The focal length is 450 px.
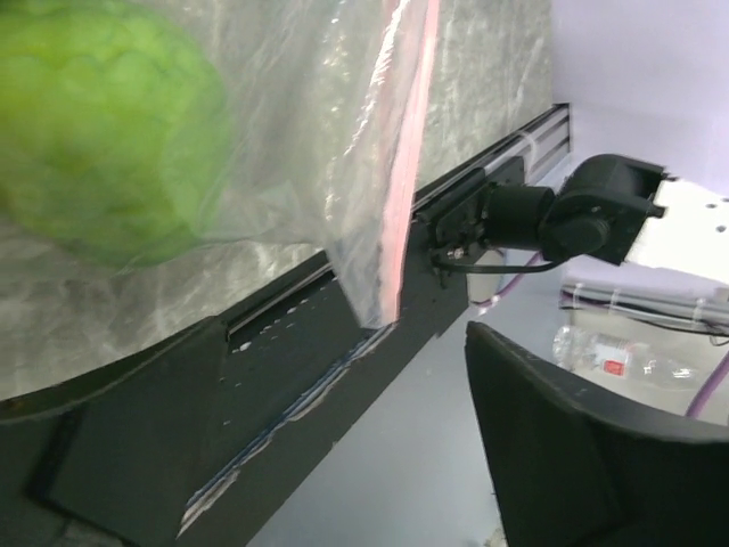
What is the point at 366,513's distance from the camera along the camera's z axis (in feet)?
1.23

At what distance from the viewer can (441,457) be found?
46.9 centimetres

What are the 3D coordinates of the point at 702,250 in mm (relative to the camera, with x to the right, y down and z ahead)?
(252, -20, 327)

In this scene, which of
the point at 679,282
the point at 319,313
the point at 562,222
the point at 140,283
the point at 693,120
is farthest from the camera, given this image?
the point at 679,282

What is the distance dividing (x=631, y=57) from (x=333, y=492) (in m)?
0.61

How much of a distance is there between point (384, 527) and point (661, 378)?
0.49 meters

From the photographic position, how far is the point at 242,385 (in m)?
0.26

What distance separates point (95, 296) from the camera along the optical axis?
191mm

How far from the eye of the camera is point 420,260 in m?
0.38

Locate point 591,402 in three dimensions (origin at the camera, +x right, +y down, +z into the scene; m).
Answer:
(0.042, 0.023, 0.082)

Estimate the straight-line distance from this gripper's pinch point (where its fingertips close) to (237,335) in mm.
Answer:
122

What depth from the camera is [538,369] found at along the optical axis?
10.1 cm

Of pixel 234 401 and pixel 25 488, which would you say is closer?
pixel 25 488

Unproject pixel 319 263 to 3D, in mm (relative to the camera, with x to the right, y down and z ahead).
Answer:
(-29, -8, 294)

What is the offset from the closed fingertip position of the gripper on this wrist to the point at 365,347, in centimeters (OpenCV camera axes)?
(0.8, 3.5, 18.7)

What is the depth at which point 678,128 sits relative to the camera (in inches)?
22.25

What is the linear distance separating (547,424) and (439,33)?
0.36 meters

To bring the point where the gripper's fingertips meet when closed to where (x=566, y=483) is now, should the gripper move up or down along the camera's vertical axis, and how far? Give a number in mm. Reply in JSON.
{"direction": "down", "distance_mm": 18}

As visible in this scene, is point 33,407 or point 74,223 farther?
point 74,223

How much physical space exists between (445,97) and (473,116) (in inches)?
2.08

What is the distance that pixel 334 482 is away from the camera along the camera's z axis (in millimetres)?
336

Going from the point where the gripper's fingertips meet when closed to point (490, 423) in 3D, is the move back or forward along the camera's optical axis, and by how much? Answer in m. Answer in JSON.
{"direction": "back", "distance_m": 0.027}

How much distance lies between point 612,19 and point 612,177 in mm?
327

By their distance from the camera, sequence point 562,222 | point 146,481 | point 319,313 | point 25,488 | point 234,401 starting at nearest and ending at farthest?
point 25,488 → point 146,481 → point 234,401 → point 319,313 → point 562,222

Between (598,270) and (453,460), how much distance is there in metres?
0.40

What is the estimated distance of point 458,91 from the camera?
15.62 inches

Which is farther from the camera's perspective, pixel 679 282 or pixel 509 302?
pixel 679 282
